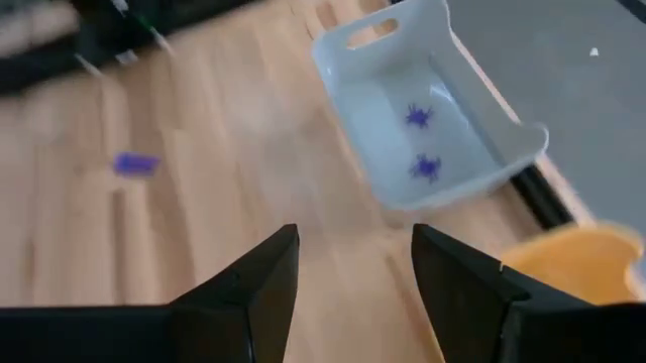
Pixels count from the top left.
Input: A crop window starts centred on the image; to bring it closer to the purple trinket, should it slide right or left?
Output: left
Input: Which way should the camera pan to bring the grey bin at [474, 131] to the centre of the view, right or left?
Output: right
